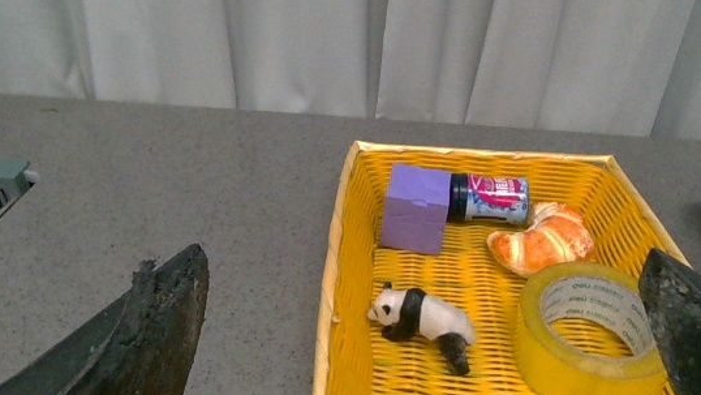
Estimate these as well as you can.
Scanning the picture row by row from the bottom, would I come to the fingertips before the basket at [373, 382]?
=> No.
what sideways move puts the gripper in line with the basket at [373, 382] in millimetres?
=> The left/right displacement of the basket at [373, 382] relative to the tool tip is 8 mm left.
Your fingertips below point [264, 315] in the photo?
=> No.
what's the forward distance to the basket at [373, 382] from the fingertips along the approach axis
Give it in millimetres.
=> The forward offset of the basket at [373, 382] from the gripper's fingertips along the approach axis is 172 mm.
